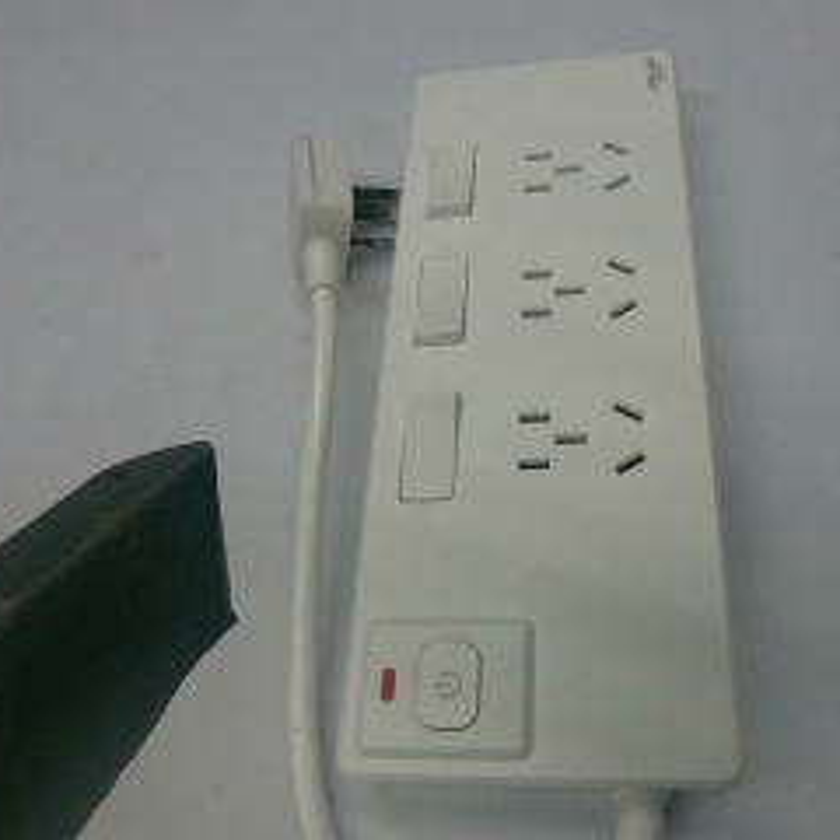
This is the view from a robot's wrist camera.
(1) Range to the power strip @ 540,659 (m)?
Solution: I'd say 0.165 metres.
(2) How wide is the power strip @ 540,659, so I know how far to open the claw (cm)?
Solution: Around 8.4 centimetres across.
